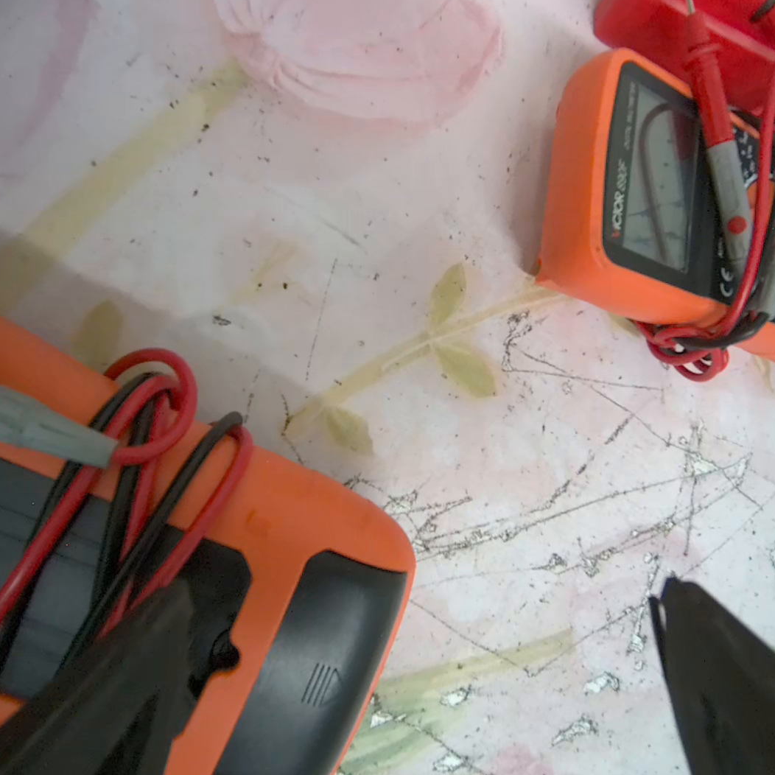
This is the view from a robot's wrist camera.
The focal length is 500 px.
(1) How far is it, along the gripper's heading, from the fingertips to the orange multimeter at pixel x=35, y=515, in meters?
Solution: 0.017 meters.
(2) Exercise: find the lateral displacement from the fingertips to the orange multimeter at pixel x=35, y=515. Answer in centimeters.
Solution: Left by 8.5 centimeters.
